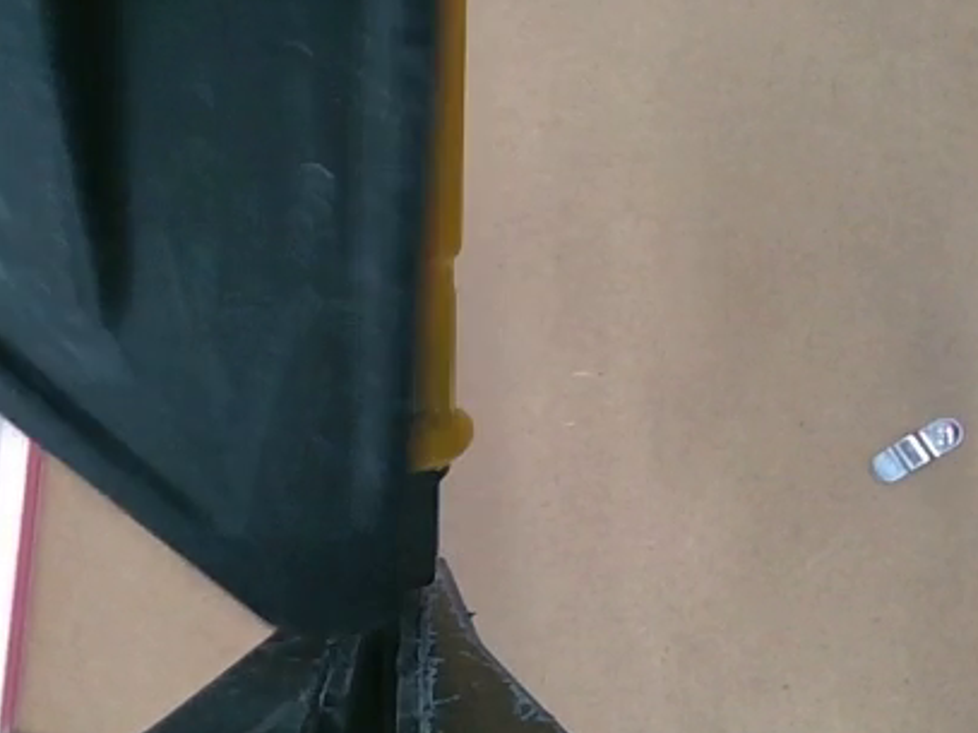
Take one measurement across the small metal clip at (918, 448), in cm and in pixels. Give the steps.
Actual size: about 2.3 cm
Edge pixels: (876, 473), (959, 425)
Size in the image = sqrt((959 - 876)^2 + (473 - 425)^2) = 96 px
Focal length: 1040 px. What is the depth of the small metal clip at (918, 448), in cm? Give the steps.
Depth = focal length * actual size / size in the image = 1040 * 2.3 / 96 = 24.9 cm
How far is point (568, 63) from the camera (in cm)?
31.6
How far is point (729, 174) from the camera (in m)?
0.291
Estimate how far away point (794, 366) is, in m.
0.277
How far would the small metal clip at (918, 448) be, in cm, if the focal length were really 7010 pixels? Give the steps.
Depth = focal length * actual size / size in the image = 7010 * 2.3 / 96 = 167.9 cm
